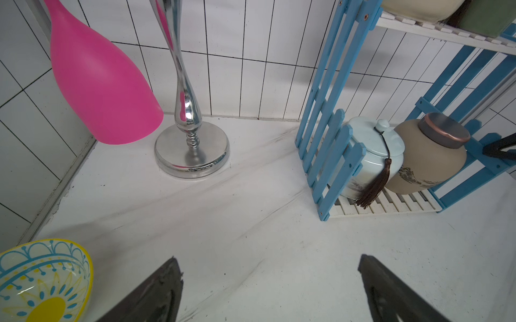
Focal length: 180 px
Looking at the image, is the pale blue canister seen at (371, 156) situated on the gripper's left or right?
Right.
How far forward is the pale blue canister seen at (371, 156), measured from the fingertips along where the gripper points, in millimetres?
The pale blue canister seen at (371, 156) is 190 millimetres ahead.
